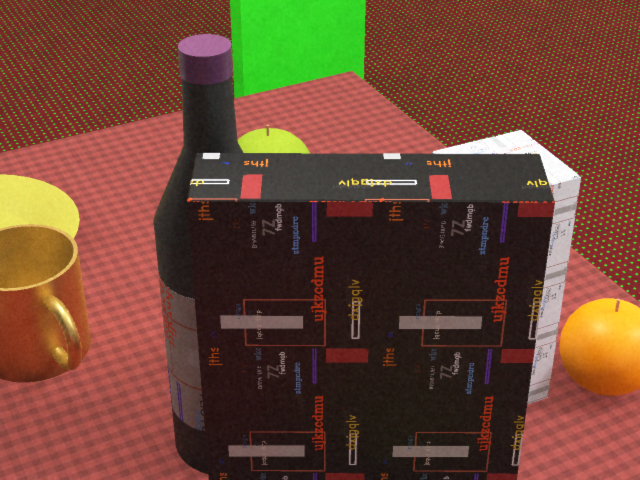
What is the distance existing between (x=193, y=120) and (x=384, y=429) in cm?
21.1

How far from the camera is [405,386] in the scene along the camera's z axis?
2.121 feet

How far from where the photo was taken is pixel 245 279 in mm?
604

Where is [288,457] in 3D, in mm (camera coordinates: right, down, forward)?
(-19, 130, 678)

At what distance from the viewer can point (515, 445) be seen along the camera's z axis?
2.205ft

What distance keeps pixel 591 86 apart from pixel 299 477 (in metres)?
2.432

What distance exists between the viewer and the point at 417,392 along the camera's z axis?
0.649 meters

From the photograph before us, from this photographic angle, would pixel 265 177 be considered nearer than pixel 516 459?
Yes

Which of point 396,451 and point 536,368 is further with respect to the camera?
point 536,368

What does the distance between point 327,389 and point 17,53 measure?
8.762 ft

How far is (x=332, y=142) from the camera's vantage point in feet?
3.790

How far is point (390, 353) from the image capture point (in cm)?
63.3

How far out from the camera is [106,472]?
77.7 centimetres

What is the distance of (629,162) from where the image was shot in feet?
8.618

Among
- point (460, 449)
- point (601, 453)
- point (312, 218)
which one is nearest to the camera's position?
point (312, 218)

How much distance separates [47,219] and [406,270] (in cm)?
51.1

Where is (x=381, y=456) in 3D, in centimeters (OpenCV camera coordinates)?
(3.7, 12.9, 67.8)
